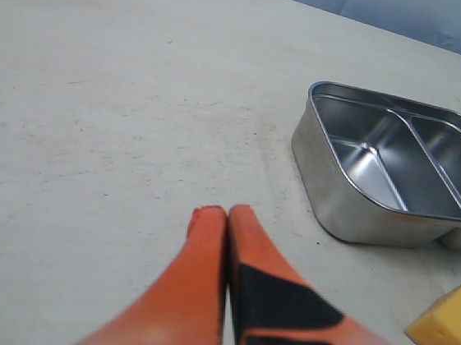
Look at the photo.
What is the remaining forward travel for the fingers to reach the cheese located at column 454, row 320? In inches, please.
It's 4.3 in.
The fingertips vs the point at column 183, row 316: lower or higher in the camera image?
In the camera image, the fingertips appear higher than the point at column 183, row 316.
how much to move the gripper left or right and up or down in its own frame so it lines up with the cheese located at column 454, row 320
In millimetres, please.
It's 153 mm to the right and 143 mm down.
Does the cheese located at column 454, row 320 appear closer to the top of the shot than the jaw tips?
No.
